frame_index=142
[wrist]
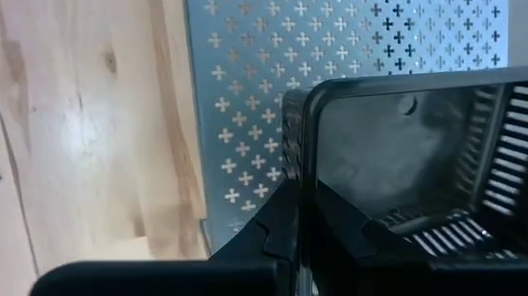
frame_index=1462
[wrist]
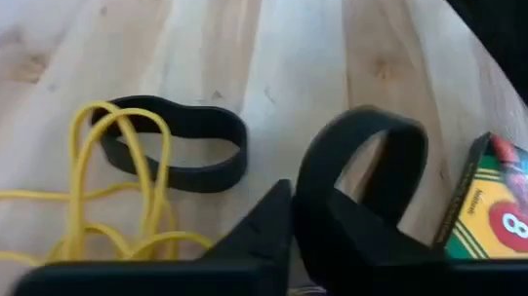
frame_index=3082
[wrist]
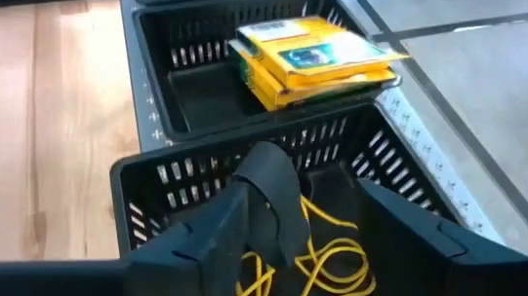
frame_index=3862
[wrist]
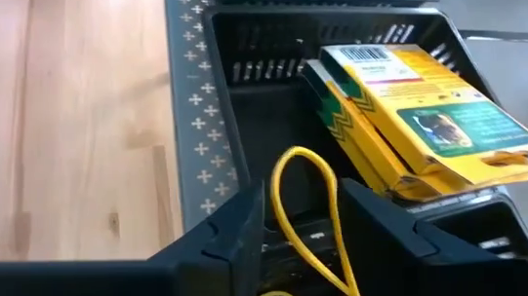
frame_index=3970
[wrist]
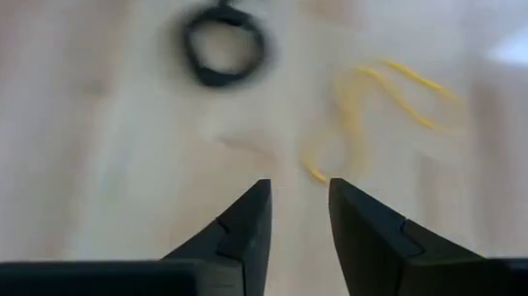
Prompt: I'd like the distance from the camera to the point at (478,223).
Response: 0.171 m

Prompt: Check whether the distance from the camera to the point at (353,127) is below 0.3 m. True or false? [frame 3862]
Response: true

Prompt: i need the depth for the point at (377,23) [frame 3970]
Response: 0.201 m

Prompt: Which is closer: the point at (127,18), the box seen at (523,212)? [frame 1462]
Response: the box seen at (523,212)

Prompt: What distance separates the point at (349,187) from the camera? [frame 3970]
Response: 0.097 m

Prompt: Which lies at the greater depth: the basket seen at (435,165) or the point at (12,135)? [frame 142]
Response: the point at (12,135)

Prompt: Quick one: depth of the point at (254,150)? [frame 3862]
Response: 0.182 m

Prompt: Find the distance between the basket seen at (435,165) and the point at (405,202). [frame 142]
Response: 0.026 m

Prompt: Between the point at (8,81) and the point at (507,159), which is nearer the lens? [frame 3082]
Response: the point at (8,81)

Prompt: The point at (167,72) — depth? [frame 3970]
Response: 0.163 m

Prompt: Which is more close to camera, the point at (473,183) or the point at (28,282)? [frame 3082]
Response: the point at (28,282)

